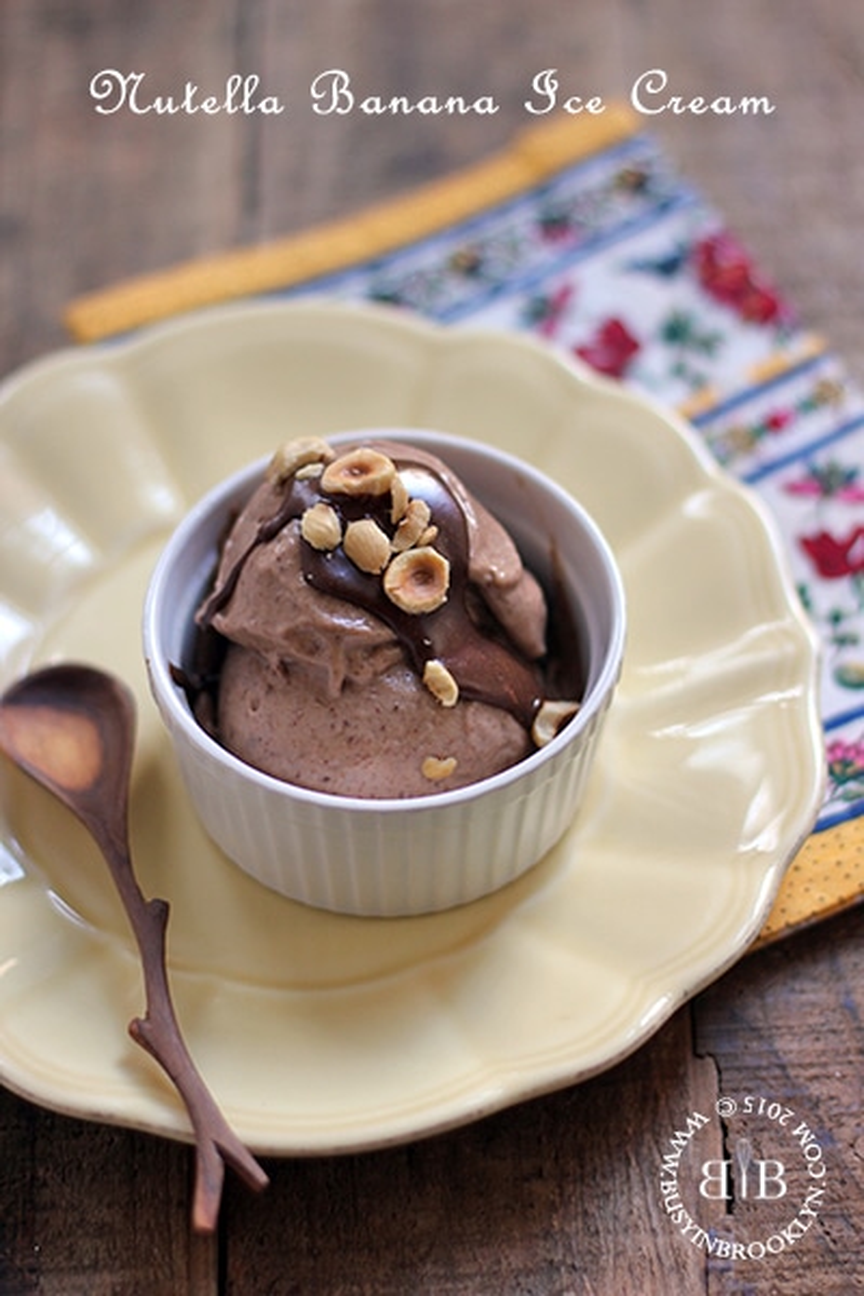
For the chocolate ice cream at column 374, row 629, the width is 0.07m.
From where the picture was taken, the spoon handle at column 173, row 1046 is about 0.38m away.
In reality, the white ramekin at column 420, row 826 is 0.09m wide.
